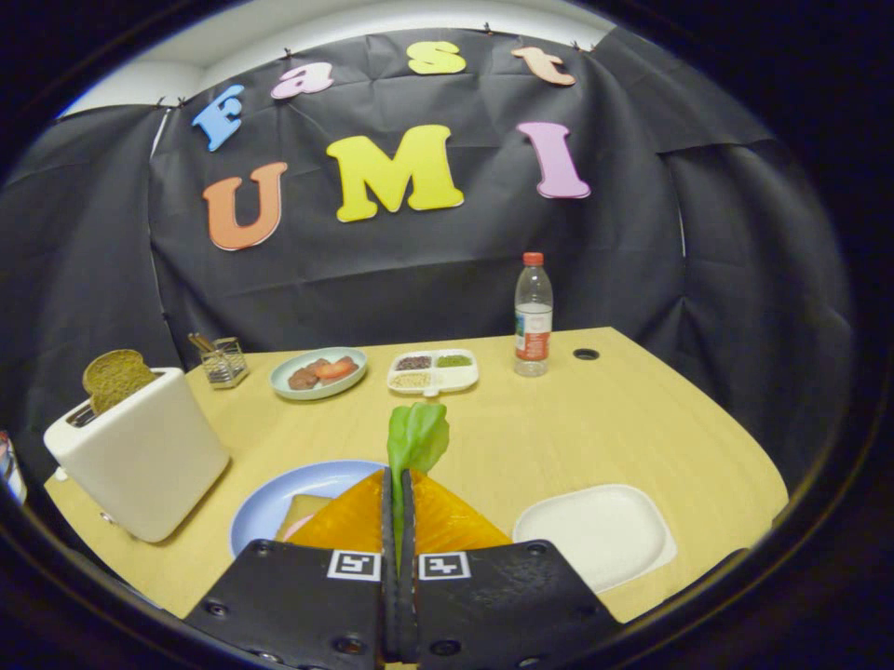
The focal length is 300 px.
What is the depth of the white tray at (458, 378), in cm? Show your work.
Real size ≈ 16.8 cm
Edges: (387, 376), (478, 370)
Size in the image = √((478 - 387)² + (376 - 370)²) = 91 px
Depth = focal length · real size / size in the image = 300 · 16.8 / 91 = 55.4 cm
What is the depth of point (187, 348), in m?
0.908
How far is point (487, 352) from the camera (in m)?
0.638
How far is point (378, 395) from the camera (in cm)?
51.6
